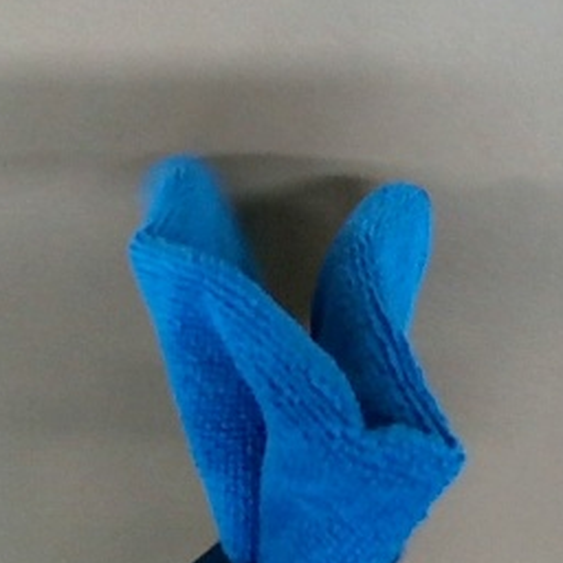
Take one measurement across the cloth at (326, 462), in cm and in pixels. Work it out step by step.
Actual size: about 4.6 cm
Edges: (203, 477), (460, 446)
Size in pixels = sqrt((460 - 203)^2 + (477 - 446)^2) = 259 px
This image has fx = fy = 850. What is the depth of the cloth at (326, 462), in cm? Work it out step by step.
Depth = focal length * actual size / size in pixels = 850 * 4.6 / 259 = 15.1 cm
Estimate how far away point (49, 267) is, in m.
0.27
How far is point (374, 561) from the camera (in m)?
0.14
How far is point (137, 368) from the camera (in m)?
0.28
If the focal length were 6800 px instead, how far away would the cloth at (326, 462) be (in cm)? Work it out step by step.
Depth = focal length * actual size / size in pixels = 6800 * 4.6 / 259 = 120.8 cm
